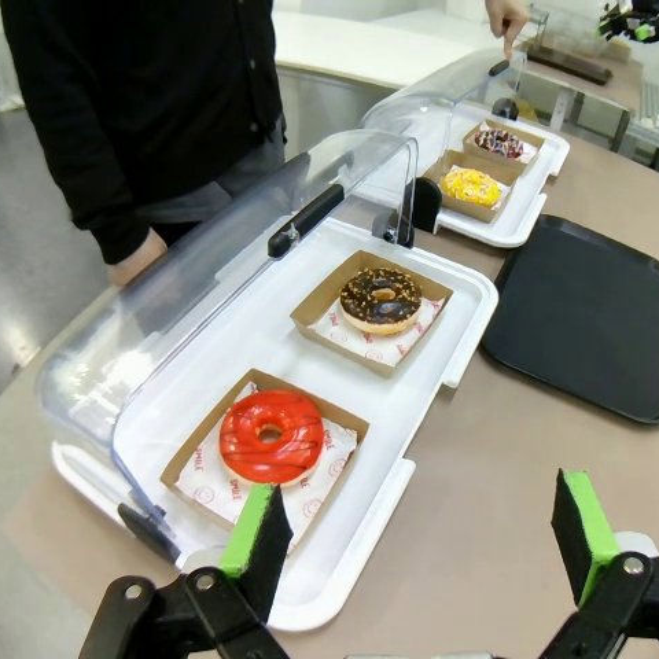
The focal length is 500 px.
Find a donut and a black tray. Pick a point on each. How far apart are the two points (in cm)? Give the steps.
Donut: pixel (279, 412), depth ~ 43.1 cm
Black tray: pixel (586, 316), depth ~ 62.3 cm
Gap across the image ~ 37.2 cm
Depth gap = 62.3 - 43.1 = 19.2 cm
Total distance = sqrt(gap across the image**2 + depth gap**2) = sqrt(37.2**2 + 19.2**2) = 41.9 cm
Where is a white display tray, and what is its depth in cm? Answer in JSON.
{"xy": [251, 335], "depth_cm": 53.3}
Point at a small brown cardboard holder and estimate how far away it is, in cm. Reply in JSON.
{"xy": [315, 305], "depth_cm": 54.7}
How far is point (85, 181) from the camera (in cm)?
46.6
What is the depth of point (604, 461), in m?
0.472
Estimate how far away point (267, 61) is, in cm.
65.7
